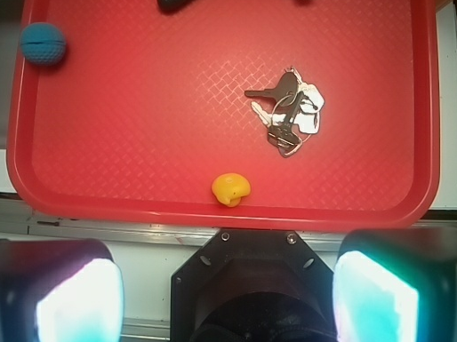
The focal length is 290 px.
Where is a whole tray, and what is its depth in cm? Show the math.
Pixel: (214, 110)
Endpoints: (14, 82), (437, 82)
Span in the image = 437 - 14 = 423 px
True span ≈ 41.5 cm
Distance from the camera = focal length × true span / span in the image = 290 × 41.5 / 423 = 28.5 cm
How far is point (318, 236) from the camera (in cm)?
27.9
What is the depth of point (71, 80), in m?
0.29
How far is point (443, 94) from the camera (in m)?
0.29
